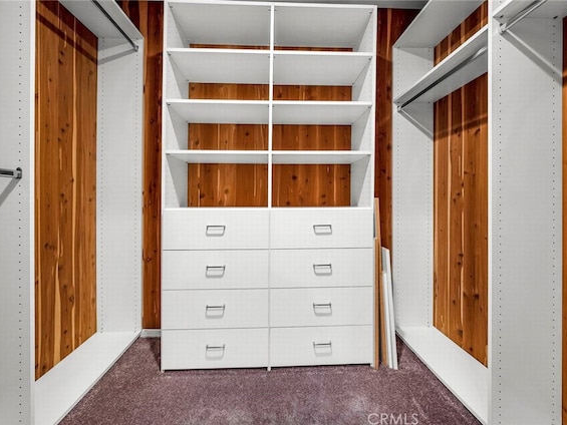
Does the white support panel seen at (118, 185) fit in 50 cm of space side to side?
yes
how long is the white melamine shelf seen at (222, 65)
58 cm
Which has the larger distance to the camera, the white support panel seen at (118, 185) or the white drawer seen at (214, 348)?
the white support panel
